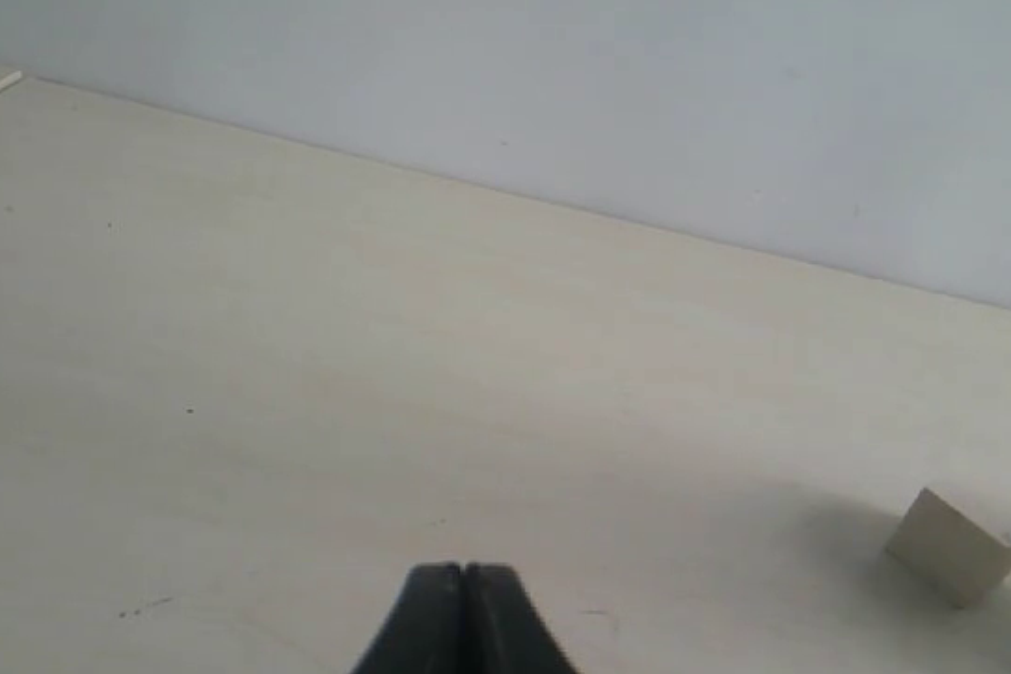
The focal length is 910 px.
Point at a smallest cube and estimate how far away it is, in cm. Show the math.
Position in the image: (967, 542)
Endpoints: (927, 581), (990, 499)
Apparent span = sqrt((990 - 927)**2 + (581 - 499)**2) = 103 px
True span ~ 4.5 cm
Distance from the camera = focal length * true span / apparent span = 910 * 4.5 / 103 = 39.8 cm
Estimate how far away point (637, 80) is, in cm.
61.2
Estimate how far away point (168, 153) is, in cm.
62.3
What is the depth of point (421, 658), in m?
0.090
